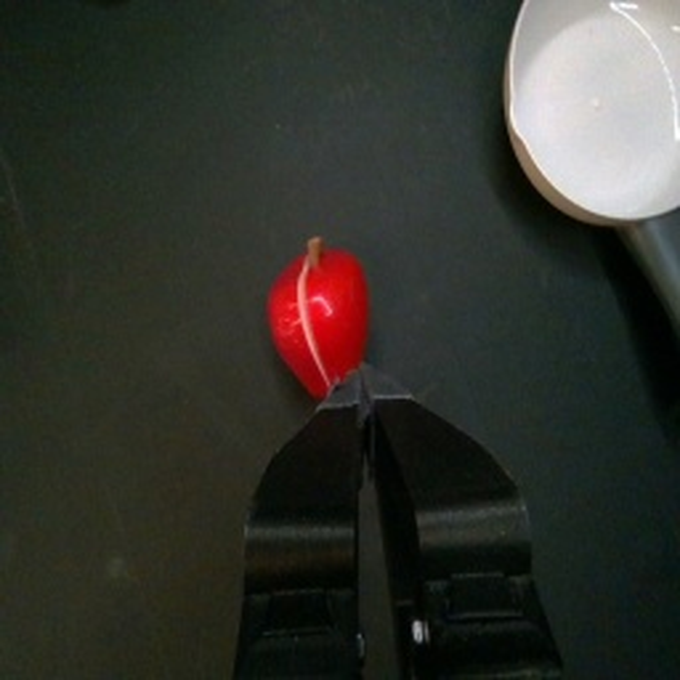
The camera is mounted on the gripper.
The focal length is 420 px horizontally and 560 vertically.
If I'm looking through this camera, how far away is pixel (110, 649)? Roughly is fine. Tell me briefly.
Approximately 10 inches.
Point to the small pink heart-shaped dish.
I don't see the small pink heart-shaped dish anywhere in the frame.
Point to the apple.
(320, 312)
